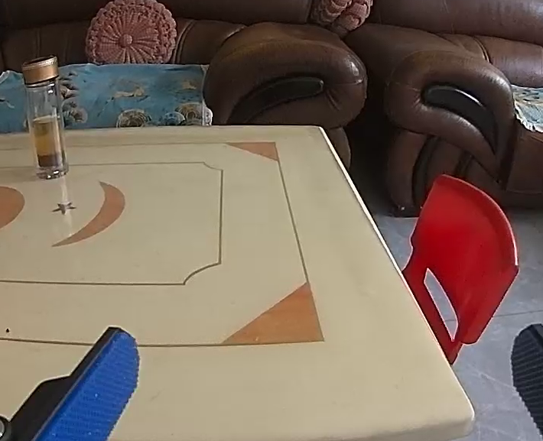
- Can you tell me whether point (48, 214) or point (372, 102) is closer to the camera?
- point (48, 214)
- Guess how far point (221, 420) is from the lens. Report lengths in millimetres.
- 366 mm
- Report the depth value at point (169, 358). Report lengths in millimetres.
- 426 mm
- Camera-to-point (132, 212) range (millimetres)?
- 666 mm
- Report the depth value at point (125, 75). Report lengths in millimetres.
- 1519 mm
